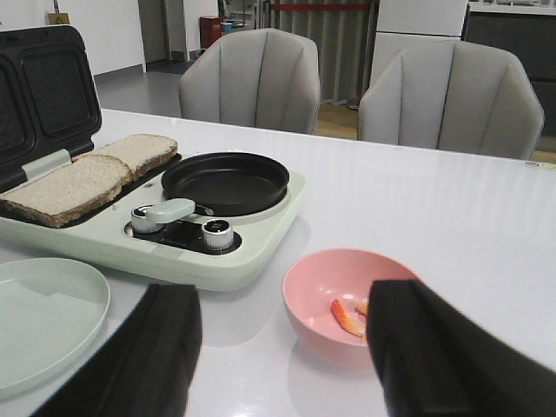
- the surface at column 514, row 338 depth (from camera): 41.0 centimeters
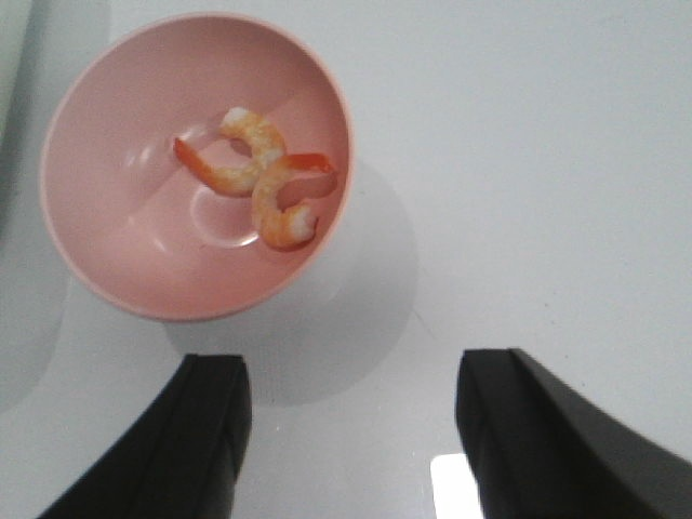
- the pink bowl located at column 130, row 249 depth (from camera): 25.4 centimeters
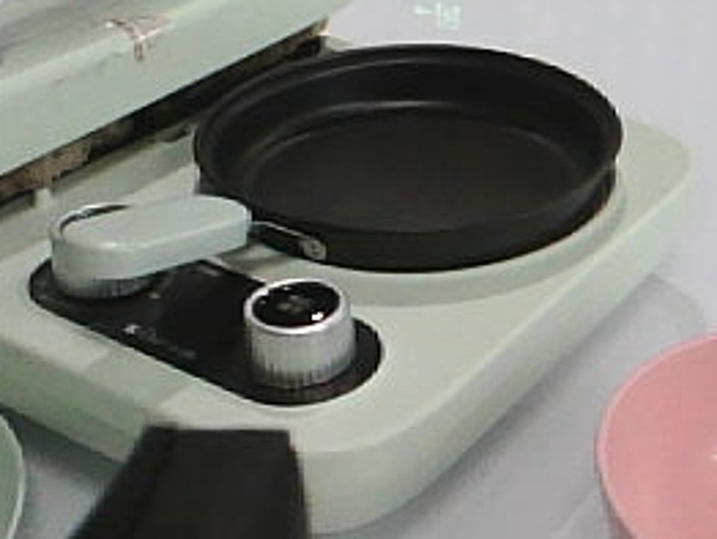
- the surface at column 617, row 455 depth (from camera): 38.0 centimeters
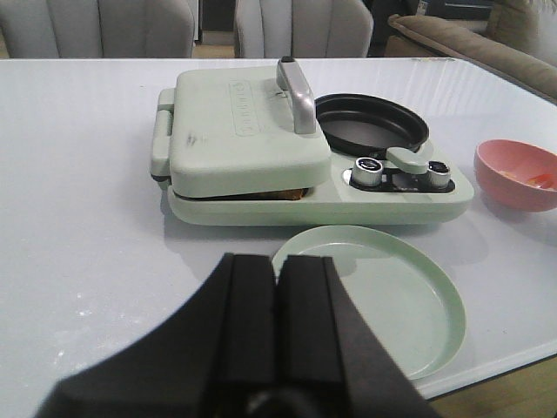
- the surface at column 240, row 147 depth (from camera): 42.5 centimeters
